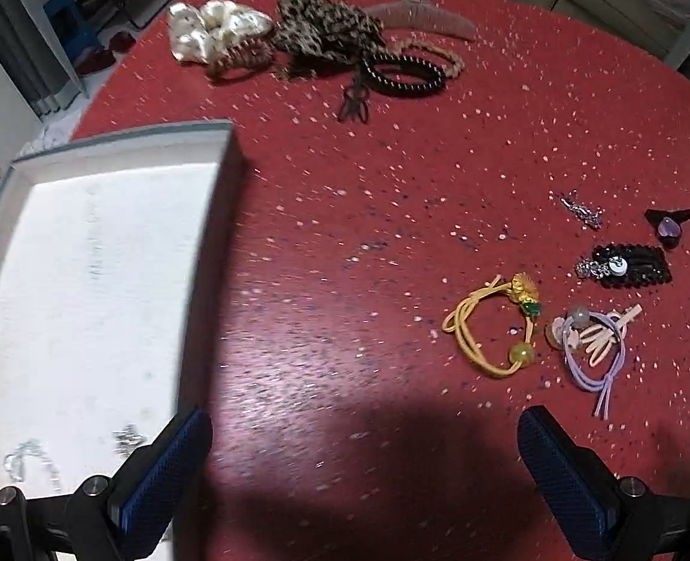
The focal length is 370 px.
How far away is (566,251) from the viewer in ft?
0.66

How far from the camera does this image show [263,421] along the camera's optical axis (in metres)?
0.17

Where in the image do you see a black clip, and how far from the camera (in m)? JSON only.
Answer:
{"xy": [630, 266], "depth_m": 0.190}

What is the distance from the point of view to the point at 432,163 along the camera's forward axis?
8.76 inches

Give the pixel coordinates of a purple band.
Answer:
(594, 348)

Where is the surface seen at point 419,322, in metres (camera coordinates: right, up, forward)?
(0.038, -0.021, 0.184)

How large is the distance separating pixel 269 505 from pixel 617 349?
215 millimetres

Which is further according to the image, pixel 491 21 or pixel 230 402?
pixel 491 21

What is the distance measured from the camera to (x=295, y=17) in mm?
252

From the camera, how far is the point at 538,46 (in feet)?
0.96

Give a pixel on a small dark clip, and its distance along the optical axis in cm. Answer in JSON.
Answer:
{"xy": [669, 224], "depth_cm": 19.3}

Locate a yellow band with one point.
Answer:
[492, 328]

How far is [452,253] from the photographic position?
19.9cm

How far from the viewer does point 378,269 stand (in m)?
0.20

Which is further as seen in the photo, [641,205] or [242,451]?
[641,205]

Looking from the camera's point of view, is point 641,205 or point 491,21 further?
point 491,21

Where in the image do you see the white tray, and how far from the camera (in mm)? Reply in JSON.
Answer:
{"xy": [61, 281], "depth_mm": 188}

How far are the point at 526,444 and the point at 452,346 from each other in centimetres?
8.9

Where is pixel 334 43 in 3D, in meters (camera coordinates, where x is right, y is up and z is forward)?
(-0.010, 0.178, 0.236)

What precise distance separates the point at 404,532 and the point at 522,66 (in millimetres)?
373

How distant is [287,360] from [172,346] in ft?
0.20

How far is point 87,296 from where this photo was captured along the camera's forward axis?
0.18m
